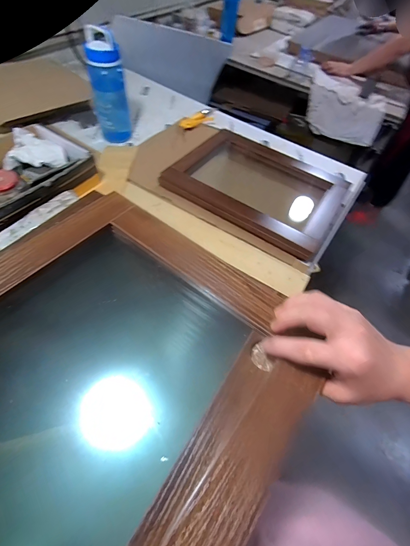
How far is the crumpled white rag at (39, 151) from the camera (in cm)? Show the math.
Edges: (3, 161), (68, 159)
Actual size ≈ 17.4 cm
Apparent size = √((68 − 3)² + (161 − 159)²) = 65 px
Focal length ≈ 270 px
Distance = focal length × actual size ÷ apparent size = 270 × 17.4 ÷ 65 = 72.3 cm
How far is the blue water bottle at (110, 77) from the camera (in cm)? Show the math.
Edges: (97, 26), (118, 144)
Actual size ≈ 37.3 cm
Apparent size = √((118 − 97)² + (144 − 26)²) = 120 px
Distance = focal length × actual size ÷ apparent size = 270 × 37.3 ÷ 120 = 83.9 cm
